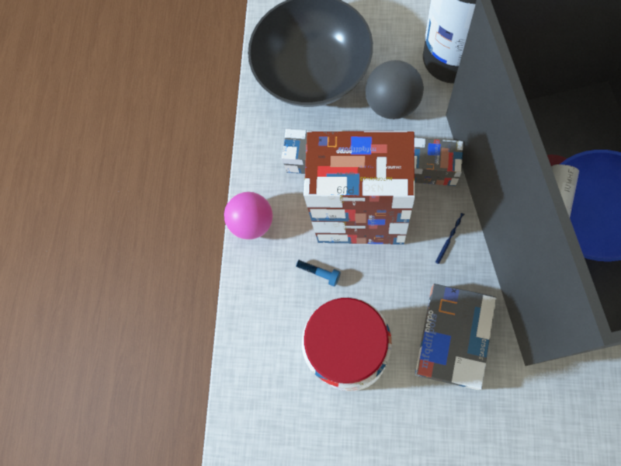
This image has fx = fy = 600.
[request] What's the distance from my viewpoint to the bowl at (x=598, y=203)? Use centimetres. Roughly is fine. Use a full sentence.
[reply] The estimated depth of the bowl at (x=598, y=203) from the camera is 61 cm.
[request] From the camera, how far is the ball at (x=248, y=215)? Use centimetres. Roughly is fine. Use a full sentence.
[reply] The ball at (x=248, y=215) is at a depth of 65 cm.
[request] Say how far the jar at (x=347, y=343) is from the bowl at (x=598, y=203). Use centimetres. Roughly is fine. Use a full sentence.
[reply] Going straight from the jar at (x=347, y=343) to the bowl at (x=598, y=203) covers 30 cm.
[request] Find out if pixel (x=348, y=238) is farther than 110 cm from the camera
(Y/N)
[reply] N.
[request] The jar at (x=347, y=343) — depth? Use centimetres. Roughly is fine. Use a full sentence.
[reply] The depth at the jar at (x=347, y=343) is 53 cm.
[request] What's the 3D distance pixel (x=544, y=116) to the ball at (x=248, y=215)? Use centimetres. Roughly is fine. Use a full sentence.
[reply] Taking depth into account, pixel (x=544, y=116) and the ball at (x=248, y=215) are 36 cm apart.
[request] Tell me how far into the scene pixel (x=544, y=116) sits, measured from the camera. Use centimetres. Roughly is fine. Use a full sentence.
[reply] In camera coordinates, pixel (x=544, y=116) has a depth of 70 cm.
[request] How far off is pixel (x=364, y=209) from whoever took this picture? Use centimetres. Roughly is fine. Use a full sentence.
[reply] From the viewpoint of this photo, pixel (x=364, y=209) is 56 cm away.
